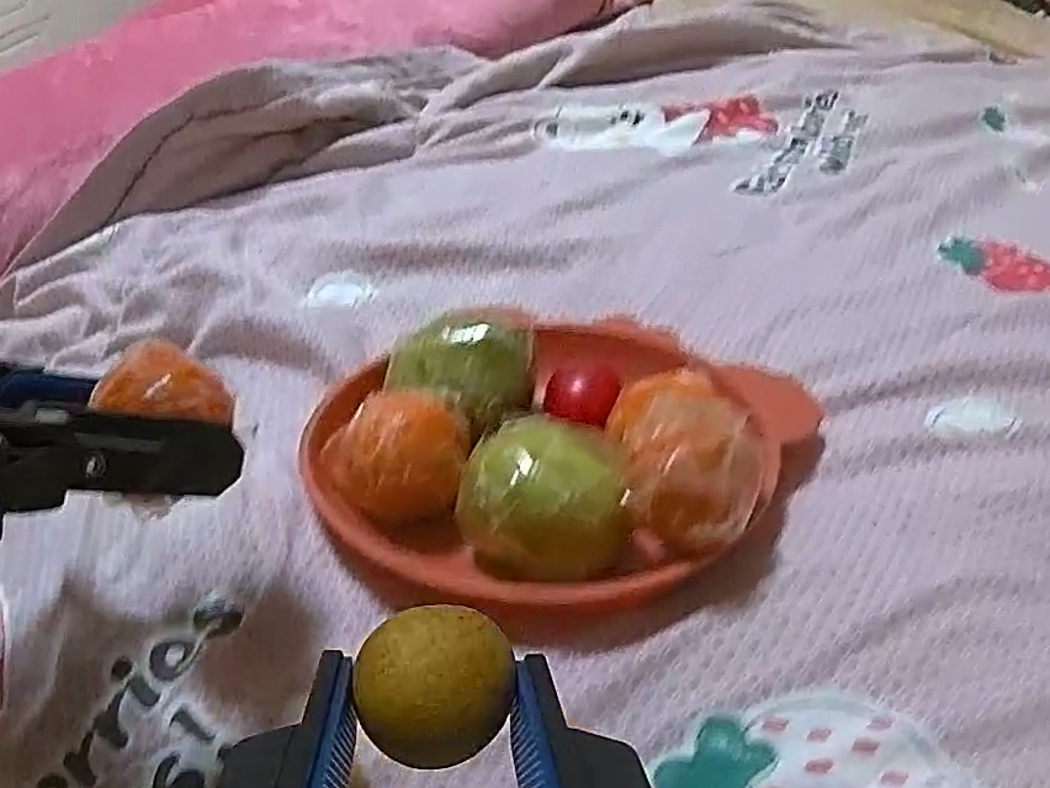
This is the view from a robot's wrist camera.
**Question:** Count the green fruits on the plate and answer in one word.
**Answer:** Two

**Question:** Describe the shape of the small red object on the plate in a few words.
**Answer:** Round, like a ball

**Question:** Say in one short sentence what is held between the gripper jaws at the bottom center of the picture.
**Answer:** It is a small, round, brownish-yellow fruit.

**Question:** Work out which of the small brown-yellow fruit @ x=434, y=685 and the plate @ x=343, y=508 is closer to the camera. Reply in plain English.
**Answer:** Pretty sure it's the small brown-yellow fruit.

